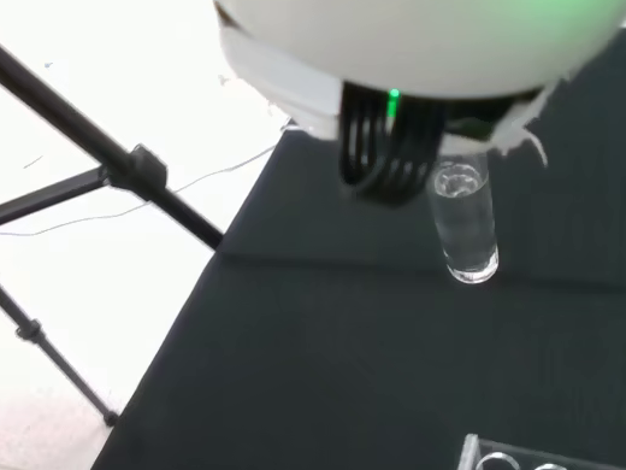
Could you check which is nearer to the camera, the spot at (252,215) or the cloth at (313,421)?

The cloth at (313,421).

